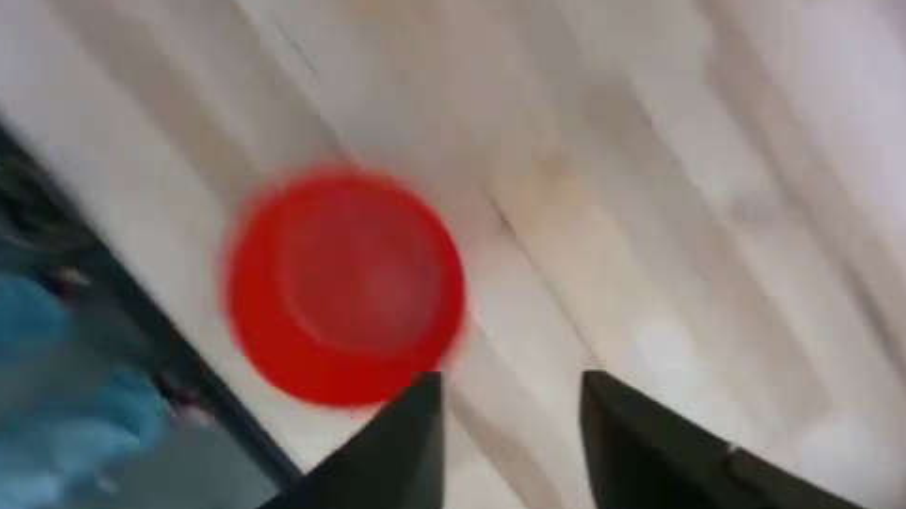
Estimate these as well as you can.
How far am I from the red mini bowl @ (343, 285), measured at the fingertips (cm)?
23.7
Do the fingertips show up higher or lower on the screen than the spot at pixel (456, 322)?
lower
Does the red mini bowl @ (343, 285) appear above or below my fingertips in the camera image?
above
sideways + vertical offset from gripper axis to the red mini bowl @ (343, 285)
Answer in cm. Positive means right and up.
(-7.8, -5.2)
